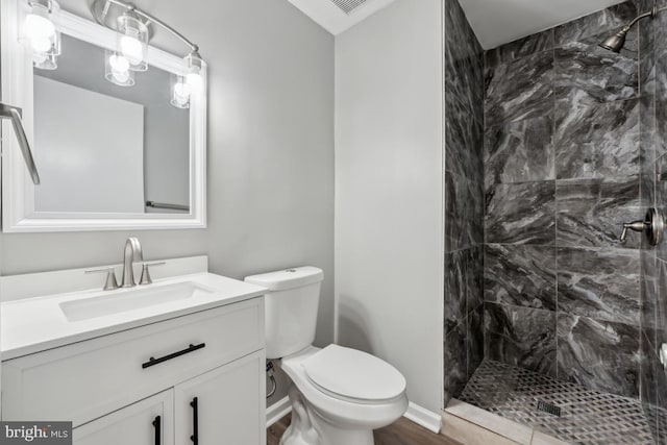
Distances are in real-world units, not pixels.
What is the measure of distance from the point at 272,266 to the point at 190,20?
125 centimetres

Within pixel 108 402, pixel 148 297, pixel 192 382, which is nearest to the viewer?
pixel 108 402

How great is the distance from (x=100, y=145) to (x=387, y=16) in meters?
1.72

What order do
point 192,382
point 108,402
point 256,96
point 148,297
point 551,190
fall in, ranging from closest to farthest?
point 108,402
point 192,382
point 148,297
point 256,96
point 551,190

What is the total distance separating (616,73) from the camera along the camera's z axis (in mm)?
1810

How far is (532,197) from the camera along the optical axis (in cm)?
210

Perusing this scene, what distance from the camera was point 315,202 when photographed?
1960 millimetres

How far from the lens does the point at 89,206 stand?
1.09m

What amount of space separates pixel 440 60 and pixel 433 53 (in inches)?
2.6

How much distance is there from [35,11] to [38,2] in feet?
0.10

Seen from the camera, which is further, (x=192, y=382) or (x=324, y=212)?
(x=324, y=212)

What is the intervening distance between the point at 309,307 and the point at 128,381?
868 mm

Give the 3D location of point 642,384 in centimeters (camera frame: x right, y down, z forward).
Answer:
(175, 92, 167)

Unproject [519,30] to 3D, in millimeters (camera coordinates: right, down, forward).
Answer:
(1308, -1349, 2066)

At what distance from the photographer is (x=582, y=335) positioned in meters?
1.91

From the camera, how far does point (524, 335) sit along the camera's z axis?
2121 mm

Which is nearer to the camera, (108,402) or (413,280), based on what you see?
(108,402)

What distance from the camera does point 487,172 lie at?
90.6 inches

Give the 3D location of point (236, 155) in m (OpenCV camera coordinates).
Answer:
(-0.50, -0.34, 1.52)

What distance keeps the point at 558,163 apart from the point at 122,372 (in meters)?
2.55

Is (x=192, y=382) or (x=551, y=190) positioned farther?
(x=551, y=190)

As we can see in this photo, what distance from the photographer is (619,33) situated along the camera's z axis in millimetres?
1363

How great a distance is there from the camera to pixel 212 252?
142 centimetres
